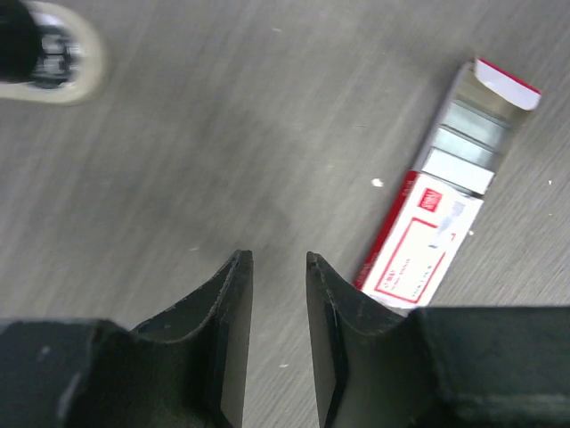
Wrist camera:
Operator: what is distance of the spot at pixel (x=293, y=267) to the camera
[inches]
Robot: roughly 7.2 inches
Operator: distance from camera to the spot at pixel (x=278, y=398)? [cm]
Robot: roughly 20.4 centimeters
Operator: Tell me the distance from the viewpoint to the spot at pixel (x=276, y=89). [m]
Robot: roughly 0.156 meters
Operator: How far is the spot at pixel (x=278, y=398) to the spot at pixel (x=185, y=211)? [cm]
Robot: roughly 12.3 centimeters
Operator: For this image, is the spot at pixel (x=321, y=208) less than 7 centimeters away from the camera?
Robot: no
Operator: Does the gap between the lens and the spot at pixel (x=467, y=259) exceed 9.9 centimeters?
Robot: yes
